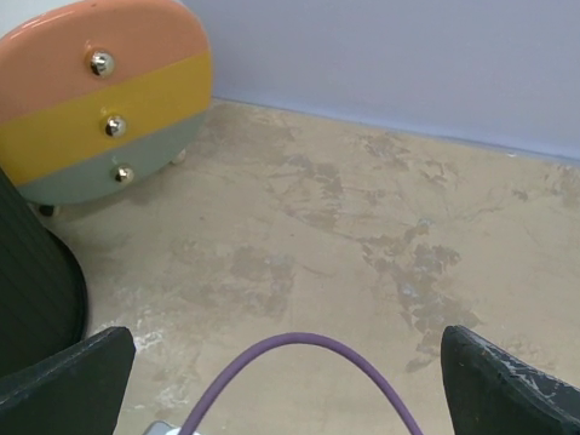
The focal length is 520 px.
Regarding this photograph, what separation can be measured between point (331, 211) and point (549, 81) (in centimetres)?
33.0

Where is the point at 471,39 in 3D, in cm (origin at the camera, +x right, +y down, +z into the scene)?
(21.8, -21.3, 62.7)

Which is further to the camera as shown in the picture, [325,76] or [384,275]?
[325,76]

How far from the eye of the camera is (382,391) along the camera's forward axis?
542mm

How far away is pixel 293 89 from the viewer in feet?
2.32

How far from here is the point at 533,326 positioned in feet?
2.00

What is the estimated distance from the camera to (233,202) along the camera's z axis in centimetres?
63.5

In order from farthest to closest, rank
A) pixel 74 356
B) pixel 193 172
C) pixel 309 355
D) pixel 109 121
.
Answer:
pixel 193 172 > pixel 309 355 > pixel 109 121 > pixel 74 356

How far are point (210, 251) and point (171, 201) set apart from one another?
7.9 centimetres

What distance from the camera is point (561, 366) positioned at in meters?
0.59

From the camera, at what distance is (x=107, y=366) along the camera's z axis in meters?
0.13

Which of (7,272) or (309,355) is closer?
(7,272)

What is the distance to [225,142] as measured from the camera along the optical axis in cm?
67.9

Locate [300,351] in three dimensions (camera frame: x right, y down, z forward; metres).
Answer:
(0.012, 0.144, 0.552)

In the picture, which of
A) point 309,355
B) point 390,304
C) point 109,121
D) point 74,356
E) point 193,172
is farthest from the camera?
point 193,172

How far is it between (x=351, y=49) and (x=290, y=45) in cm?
7.6

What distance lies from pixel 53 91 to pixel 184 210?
0.716ft

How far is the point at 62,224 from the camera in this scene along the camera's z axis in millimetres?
585

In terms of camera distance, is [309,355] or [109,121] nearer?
[109,121]

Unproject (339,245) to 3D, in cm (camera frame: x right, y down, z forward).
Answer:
(6.0, 3.4, 62.7)

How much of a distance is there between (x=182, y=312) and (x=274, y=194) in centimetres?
18.6

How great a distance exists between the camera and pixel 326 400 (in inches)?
20.84

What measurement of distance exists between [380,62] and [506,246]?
286 millimetres
